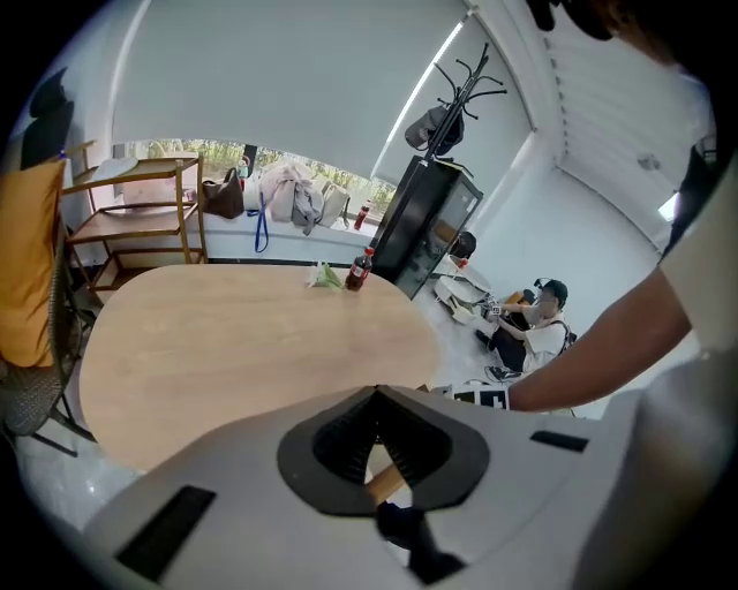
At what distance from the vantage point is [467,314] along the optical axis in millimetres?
1629

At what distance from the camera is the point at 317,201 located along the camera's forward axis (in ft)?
3.152

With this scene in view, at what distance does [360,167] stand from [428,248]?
2.484 feet

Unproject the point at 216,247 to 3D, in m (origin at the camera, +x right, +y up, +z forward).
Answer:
(-0.931, 0.302, 0.818)

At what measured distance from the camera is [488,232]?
2087 millimetres

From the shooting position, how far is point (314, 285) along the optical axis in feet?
1.768

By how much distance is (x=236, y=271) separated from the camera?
1.445ft

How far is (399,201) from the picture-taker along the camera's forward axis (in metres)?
0.896

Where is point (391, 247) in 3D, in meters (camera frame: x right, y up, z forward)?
(0.126, 0.320, 1.076)

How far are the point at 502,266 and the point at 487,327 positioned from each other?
1380mm

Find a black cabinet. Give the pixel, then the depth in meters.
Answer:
(432, 225), 0.974 meters

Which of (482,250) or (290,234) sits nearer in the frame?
(290,234)

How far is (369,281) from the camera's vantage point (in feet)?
2.298

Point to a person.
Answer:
[536, 317]

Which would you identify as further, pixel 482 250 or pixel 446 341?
pixel 482 250

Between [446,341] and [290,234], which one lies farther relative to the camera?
[446,341]

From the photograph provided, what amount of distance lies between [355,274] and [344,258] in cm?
86.8

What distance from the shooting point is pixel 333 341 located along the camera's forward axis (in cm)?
42.7

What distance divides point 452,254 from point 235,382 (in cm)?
234.3
